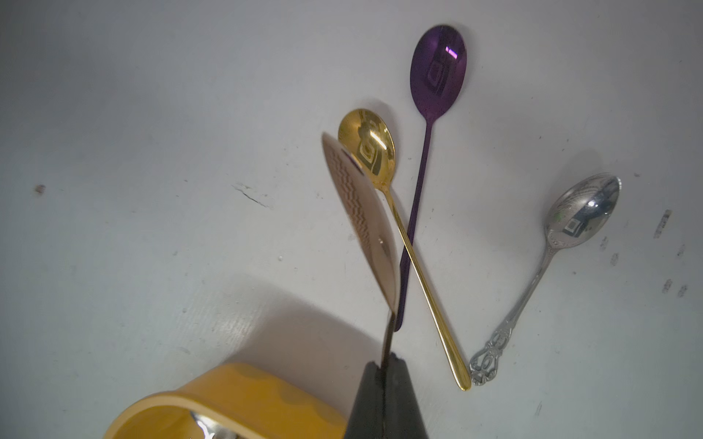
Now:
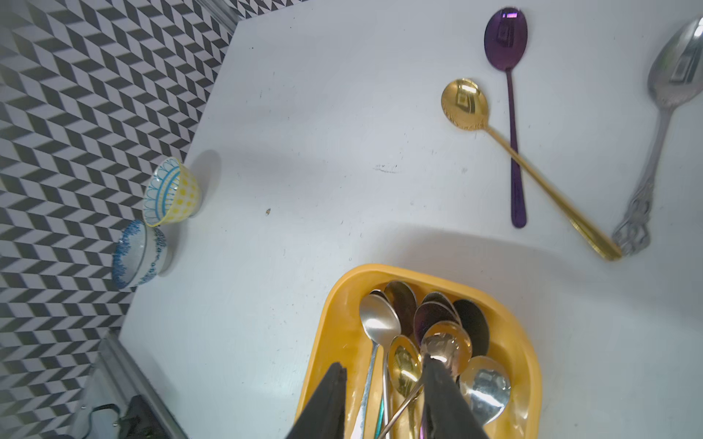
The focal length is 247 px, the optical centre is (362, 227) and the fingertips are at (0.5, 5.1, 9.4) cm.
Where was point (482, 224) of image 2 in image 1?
[357, 313]
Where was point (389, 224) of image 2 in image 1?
[245, 278]
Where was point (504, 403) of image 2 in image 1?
out of view
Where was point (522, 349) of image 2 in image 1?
out of view
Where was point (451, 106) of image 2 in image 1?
[350, 153]
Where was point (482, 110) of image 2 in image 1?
[387, 173]
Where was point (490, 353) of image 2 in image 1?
out of view
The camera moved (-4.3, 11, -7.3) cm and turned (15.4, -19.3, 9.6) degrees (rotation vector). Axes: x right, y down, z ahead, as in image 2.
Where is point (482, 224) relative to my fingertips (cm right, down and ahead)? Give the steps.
Same point in image 1: (357, 313)
Lens distortion: small
Corrected for the turn = (357, 313) rotated by (-15.4, 19.3, -9.6) degrees = (474, 399)
Disparity in y = 399 - 224 = 175 px
Pixels from centre = 399 - 227 = 172 px
Depth = (focal length · move down - pixels from centre · move ahead) / disparity = (247 · 11 - 172 · (-7.3)) / 175 = (2717 - (-1255.6)) / 175 = 3972.6 / 175 = 22.7 cm
Right of the camera = (x - centre x) · depth / focal length = (482 - 362) · 22.7 / 247 = 11.0 cm
Down from the camera = (y - centre y) · depth / focal length = (224 - 227) · 22.7 / 247 = -0.3 cm
Offset = (right, down, depth) - fingertips = (11.0, -0.3, 22.7) - (0.5, 5.1, 9.4) = (10.5, -5.4, 13.3) cm
Between the fingers? no
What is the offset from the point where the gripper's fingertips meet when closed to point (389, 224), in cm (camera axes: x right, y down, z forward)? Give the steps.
Same point in image 1: (245, 278)
Lens distortion: small
Corrected for the turn = (245, 278) rotated by (-15.4, 19.3, -9.6) degrees = (345, 358)
Disparity in y = 358 - 224 = 134 px
Pixels from centre = 358 - 227 = 131 px
Depth = (focal length · move down - pixels from centre · move ahead) / disparity = (247 · 11 - 131 · (-7.3)) / 134 = (2717 - (-956.3)) / 134 = 3673.3 / 134 = 27.4 cm
Right of the camera = (x - centre x) · depth / focal length = (389 - 362) · 27.4 / 247 = 3.0 cm
Down from the camera = (y - centre y) · depth / focal length = (224 - 227) · 27.4 / 247 = -0.3 cm
Offset = (right, down, depth) - fingertips = (3.0, -0.3, 27.4) - (0.5, 5.1, 9.4) = (2.5, -5.4, 18.0) cm
Between the fingers? no
